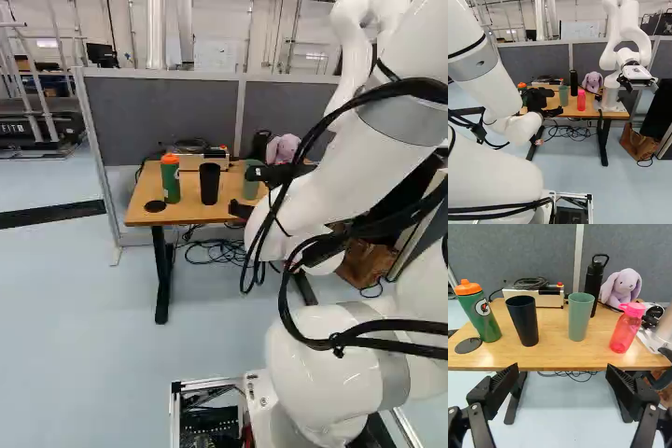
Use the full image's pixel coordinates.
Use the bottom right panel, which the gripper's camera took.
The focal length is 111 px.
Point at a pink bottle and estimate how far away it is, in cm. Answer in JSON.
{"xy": [626, 329], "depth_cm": 34.4}
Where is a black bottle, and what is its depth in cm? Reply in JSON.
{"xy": [594, 280], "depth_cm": 47.9}
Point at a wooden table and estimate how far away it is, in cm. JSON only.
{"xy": [549, 361], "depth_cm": 38.0}
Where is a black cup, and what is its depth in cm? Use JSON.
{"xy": [524, 322], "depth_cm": 35.6}
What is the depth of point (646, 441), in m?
0.076
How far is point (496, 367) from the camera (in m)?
0.363
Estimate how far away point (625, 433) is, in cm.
72.9
